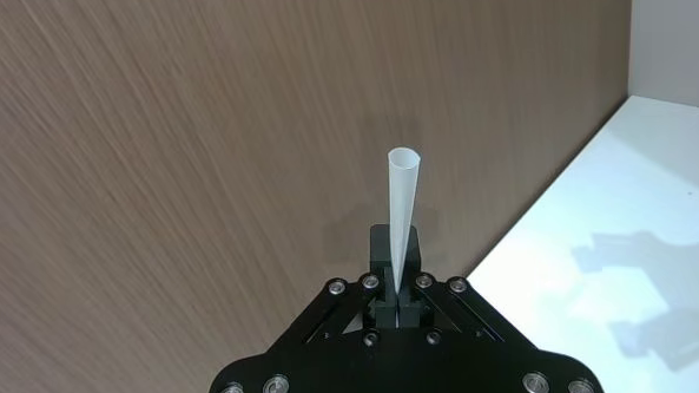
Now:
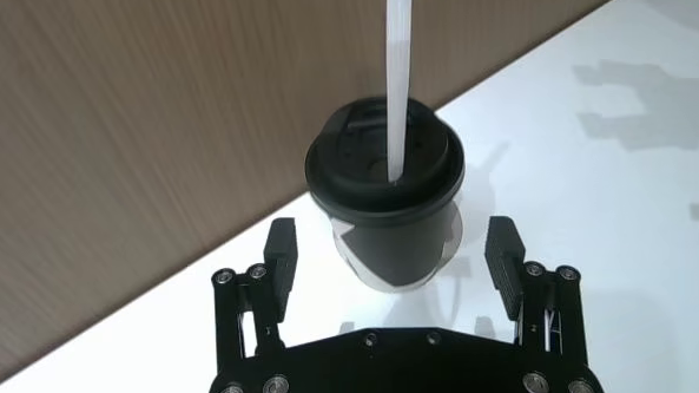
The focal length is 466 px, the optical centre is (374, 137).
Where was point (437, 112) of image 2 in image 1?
hidden
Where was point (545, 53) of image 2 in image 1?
[536, 213]
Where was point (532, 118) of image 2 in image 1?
[534, 295]
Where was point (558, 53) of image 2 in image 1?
[548, 211]
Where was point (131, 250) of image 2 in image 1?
out of view
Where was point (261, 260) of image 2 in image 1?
out of view
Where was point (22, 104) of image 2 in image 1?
out of view
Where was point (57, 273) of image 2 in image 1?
out of view
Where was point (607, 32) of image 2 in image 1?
[591, 180]
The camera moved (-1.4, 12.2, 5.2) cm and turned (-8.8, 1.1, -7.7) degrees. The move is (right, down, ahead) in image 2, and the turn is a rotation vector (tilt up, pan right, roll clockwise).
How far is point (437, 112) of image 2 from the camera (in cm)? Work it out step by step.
Same point in image 1: hidden, so can't triangulate
Depth ≈ 44.6 cm
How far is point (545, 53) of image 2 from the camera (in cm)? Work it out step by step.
Same point in image 1: (536, 213)
Lens distortion: small
With the camera's turn undone = (536, 213) rotated by (8.8, -1.1, 7.7) degrees = (517, 161)
Shift in y = 161 − 53 = 108 px
Pixels from centre = 161 − 137 = 24 px
Depth = (focal length × move down − pixels from centre × move ahead) / shift = (466 × 12.2 − 24 × 5.2) / 108 = (5685.2 − 124.8) / 108 = 5560.4 / 108 = 51.5 cm
